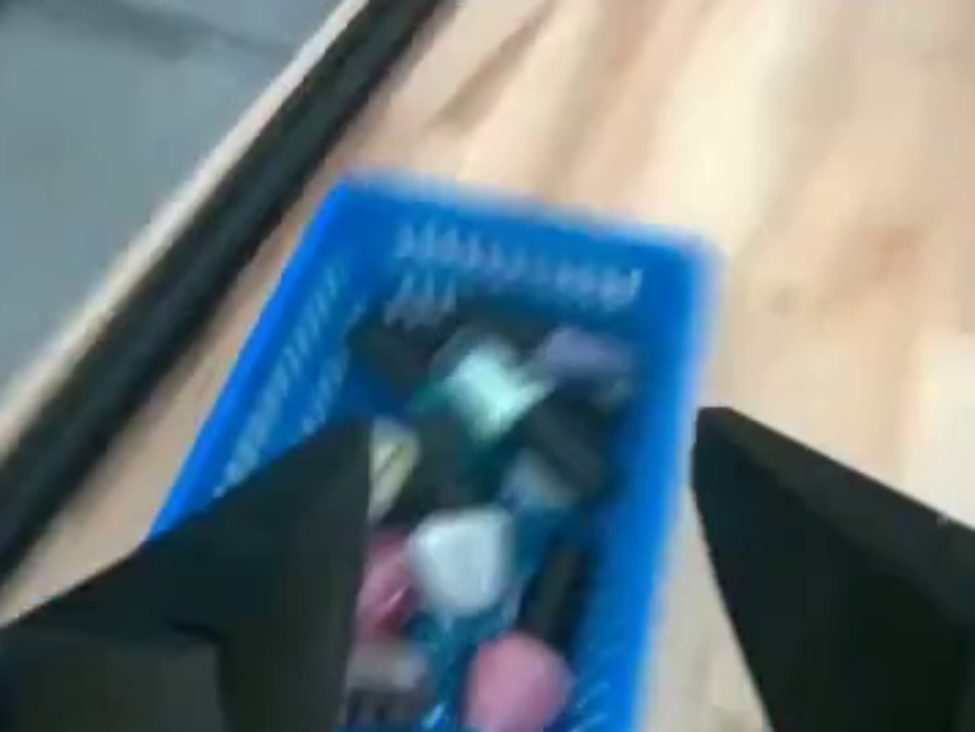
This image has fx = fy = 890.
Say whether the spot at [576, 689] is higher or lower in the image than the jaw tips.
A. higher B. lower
B

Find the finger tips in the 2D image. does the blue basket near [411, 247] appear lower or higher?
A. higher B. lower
A

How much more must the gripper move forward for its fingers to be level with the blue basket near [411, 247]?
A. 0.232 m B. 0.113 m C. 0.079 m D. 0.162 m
D

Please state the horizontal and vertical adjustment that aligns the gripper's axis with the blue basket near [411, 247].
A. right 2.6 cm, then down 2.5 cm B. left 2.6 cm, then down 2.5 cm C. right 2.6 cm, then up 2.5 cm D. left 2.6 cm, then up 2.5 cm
B

